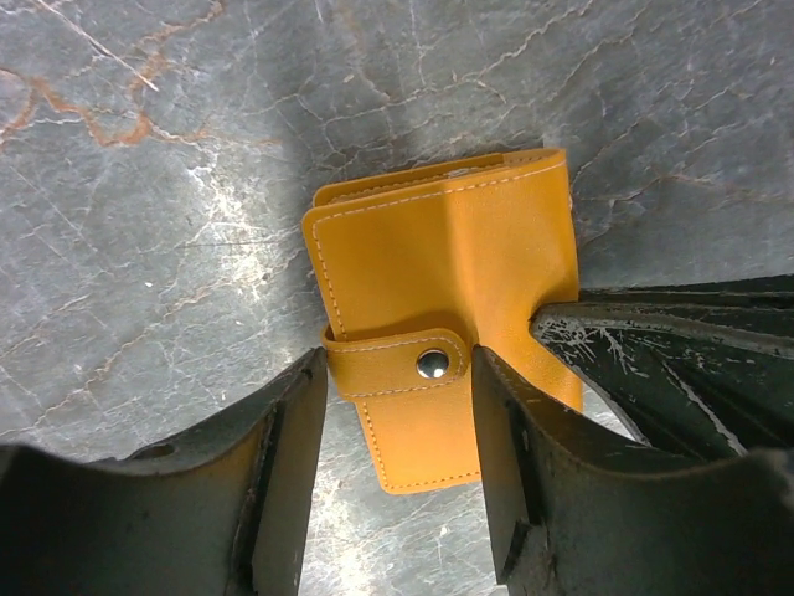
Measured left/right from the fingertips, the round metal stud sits 1.0 centimetres to the right.
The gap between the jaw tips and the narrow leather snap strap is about 0.4 centimetres.
